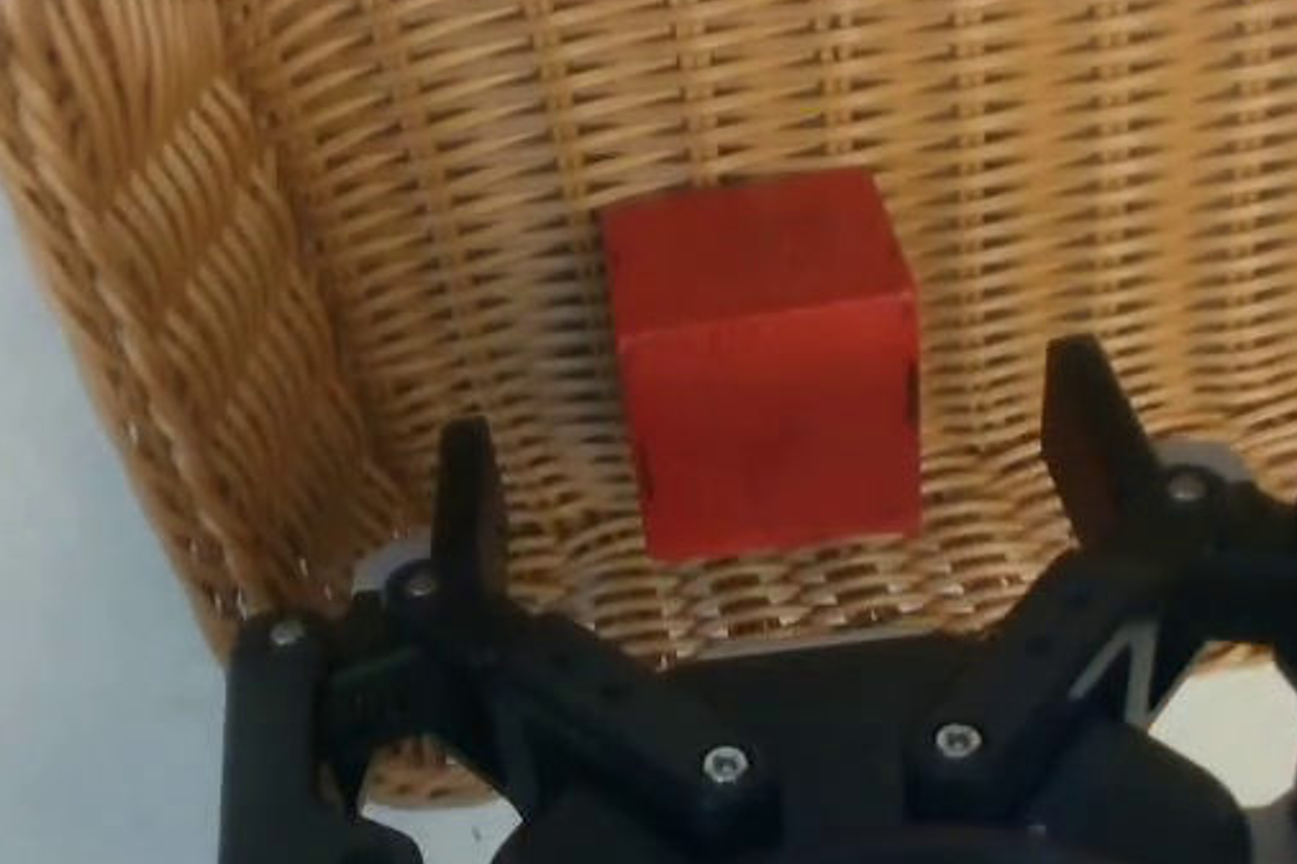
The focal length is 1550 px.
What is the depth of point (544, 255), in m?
0.305
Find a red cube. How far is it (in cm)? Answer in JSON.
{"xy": [765, 298], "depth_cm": 26.2}
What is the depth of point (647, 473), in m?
0.276
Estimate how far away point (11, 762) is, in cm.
40.4
